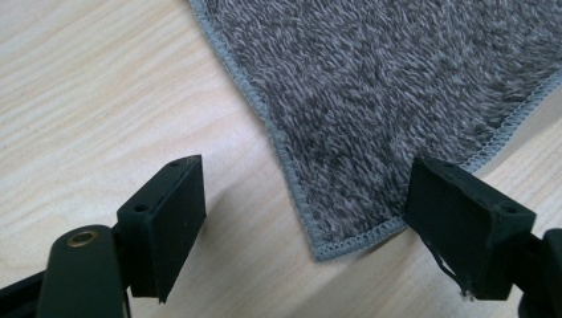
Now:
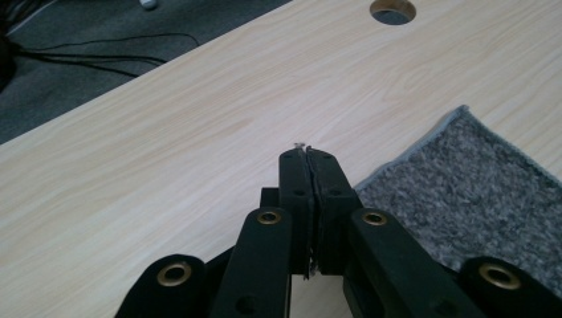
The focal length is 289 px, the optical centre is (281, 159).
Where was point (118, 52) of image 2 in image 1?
out of view
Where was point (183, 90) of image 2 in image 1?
out of view
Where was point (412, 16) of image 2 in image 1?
out of view
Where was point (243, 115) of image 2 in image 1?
out of view
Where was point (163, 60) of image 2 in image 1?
out of view
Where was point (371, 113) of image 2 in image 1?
out of view
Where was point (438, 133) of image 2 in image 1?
out of view
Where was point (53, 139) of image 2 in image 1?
out of view
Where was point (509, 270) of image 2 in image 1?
on the gripper
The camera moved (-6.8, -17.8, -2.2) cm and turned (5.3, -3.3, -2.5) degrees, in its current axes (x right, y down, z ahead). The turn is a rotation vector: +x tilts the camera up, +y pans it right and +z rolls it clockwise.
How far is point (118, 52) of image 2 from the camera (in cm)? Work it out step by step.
Same point in image 1: out of view, so can't triangulate
Depth by eye ≈ 121.1 cm
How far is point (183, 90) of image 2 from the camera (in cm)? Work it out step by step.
Same point in image 1: out of view, so can't triangulate
Depth by eye ≈ 28.2 cm
